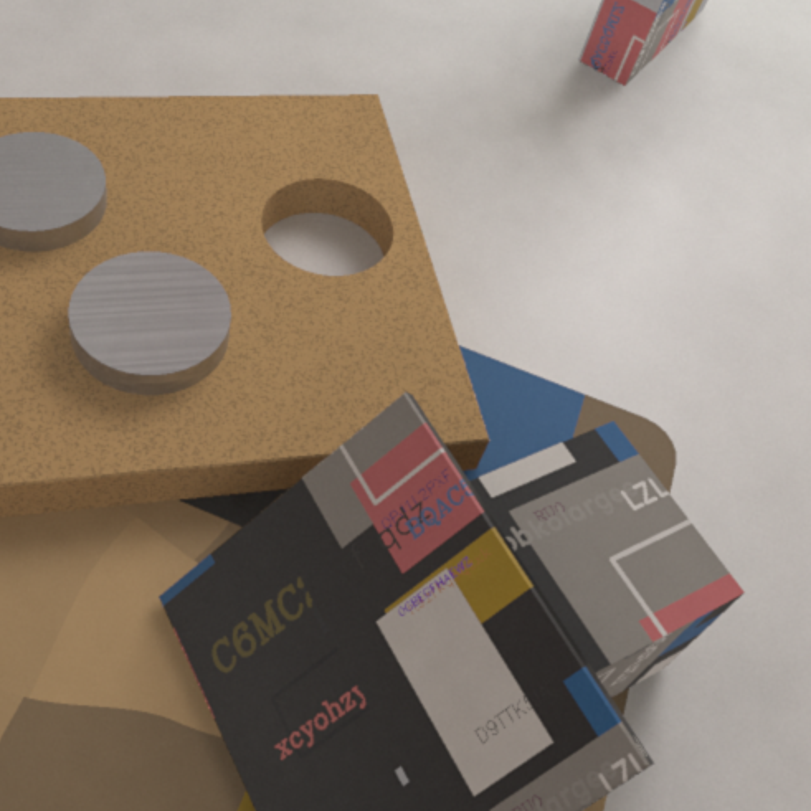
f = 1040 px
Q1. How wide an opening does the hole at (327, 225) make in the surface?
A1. 1.5 in

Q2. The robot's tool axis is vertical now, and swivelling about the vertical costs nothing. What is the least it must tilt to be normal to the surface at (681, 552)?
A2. 0°

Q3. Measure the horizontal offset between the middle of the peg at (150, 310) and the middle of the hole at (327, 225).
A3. 2.4 in

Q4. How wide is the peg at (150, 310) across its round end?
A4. 1.5 in

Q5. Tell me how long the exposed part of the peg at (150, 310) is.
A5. 0.3 in

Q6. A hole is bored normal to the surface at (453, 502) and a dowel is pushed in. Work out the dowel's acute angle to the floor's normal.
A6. 43°

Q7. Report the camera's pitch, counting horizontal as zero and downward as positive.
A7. 54°

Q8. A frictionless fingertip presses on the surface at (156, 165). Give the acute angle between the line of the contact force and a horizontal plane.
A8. 90°

